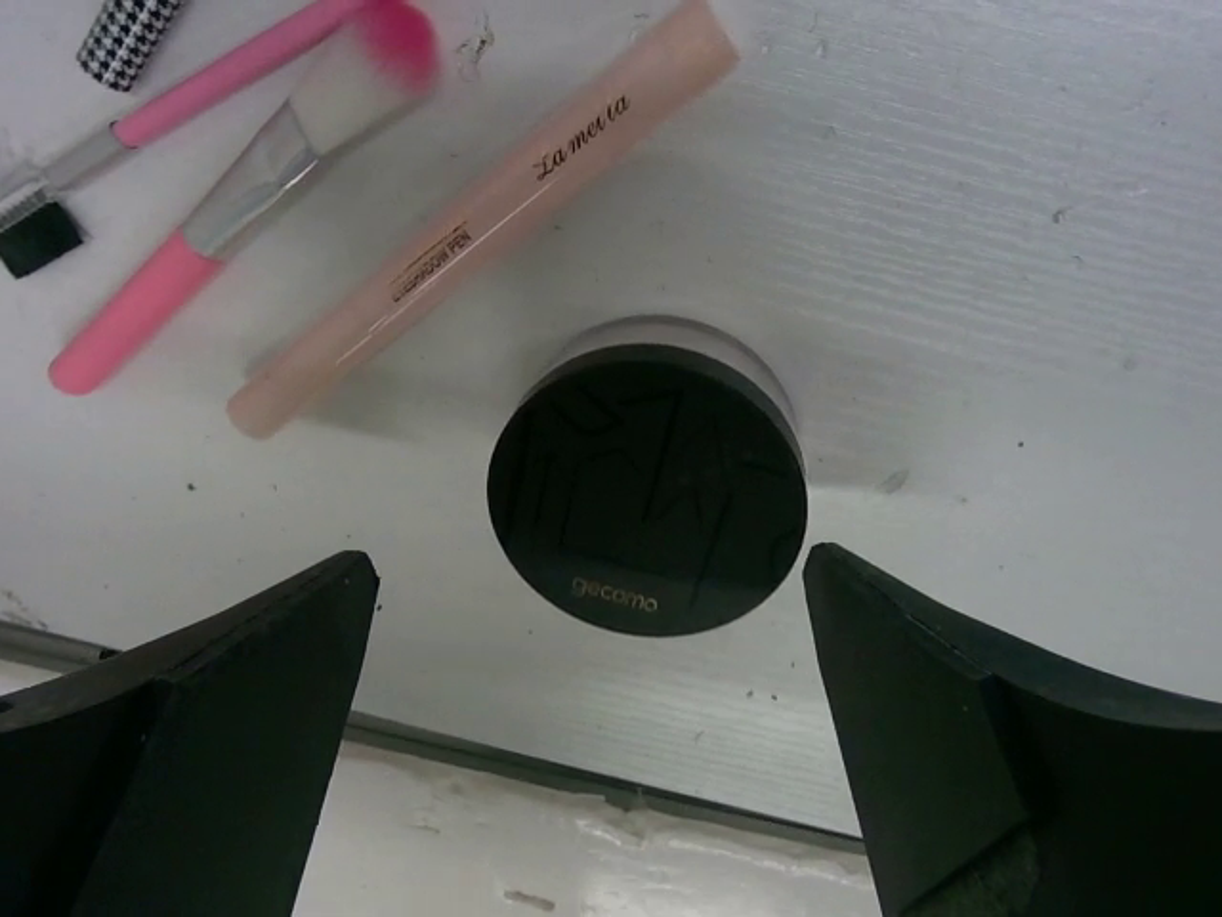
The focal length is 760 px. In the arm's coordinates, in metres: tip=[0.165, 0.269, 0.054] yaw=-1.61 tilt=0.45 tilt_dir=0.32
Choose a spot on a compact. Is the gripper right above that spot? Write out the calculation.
Compact: pixel (646, 482)
Going straight down, the gripper lands at: (591, 552)
Offset right in the image ≈ 0.011 m
Offset up in the image ≈ 0.016 m
Image right, in the arm's axes = (cos(yaw), sin(yaw)) = (cos(-1.61), sin(-1.61)) = (-0.039, -0.999)
Image up, in the arm's axes = (-sin(yaw), cos(yaw)) = (0.999, -0.039)
Move = offset right · image right + offset up · image up = 0.011 · (-0.039, -0.999) + 0.016 · (0.999, -0.039) = (0.016, -0.012) m
Target = tip + move = (0.165, 0.269) + (0.016, -0.012) = (0.181, 0.257) m
Length of the move = √(0.016² + (-0.012)²) = 0.02000 m
Lined up (within 0.02 m)? 0.02000 ≥ 0.02, so no
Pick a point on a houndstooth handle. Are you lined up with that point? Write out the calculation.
Houndstooth handle: pixel (125, 37)
Going straight down, the gripper lands at: (591, 552)
Offset right in the image ≈ -0.090 m
Offset up in the image ≈ 0.095 m
Image right, in the arm's axes = (cos(yaw), sin(yaw)) = (cos(-1.61), sin(-1.61)) = (-0.039, -0.999)
Image up, in the arm's axes = (-sin(yaw), cos(yaw)) = (0.999, -0.039)
Move = offset right · image right + offset up · image up = -0.090 · (-0.039, -0.999) + 0.095 · (0.999, -0.039) = (0.098, 0.086) m
Target = tip + move = (0.165, 0.269) + (0.098, 0.086) = (0.263, 0.355) m
Length of the move = √(0.098² + 0.086²) = 0.130 m
Lined up (within 0.02 m)? 0.130 ≥ 0.02, so no
